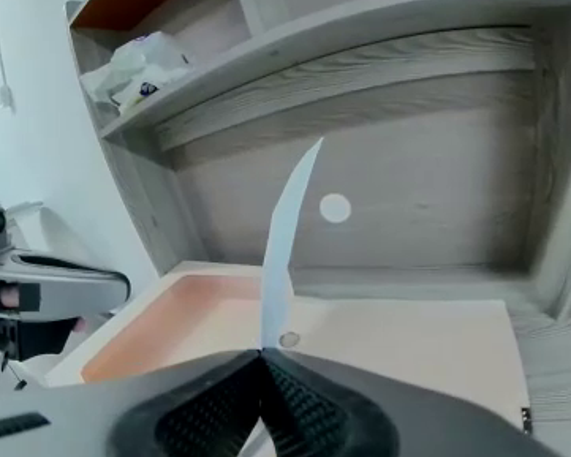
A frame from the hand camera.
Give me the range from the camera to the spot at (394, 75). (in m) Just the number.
0.258

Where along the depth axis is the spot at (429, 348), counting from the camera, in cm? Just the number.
23.3

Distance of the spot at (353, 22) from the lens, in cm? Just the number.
17.3

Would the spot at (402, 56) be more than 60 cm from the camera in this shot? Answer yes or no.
no

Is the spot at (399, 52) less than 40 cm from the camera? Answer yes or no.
yes

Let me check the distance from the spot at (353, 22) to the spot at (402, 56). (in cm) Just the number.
10.8

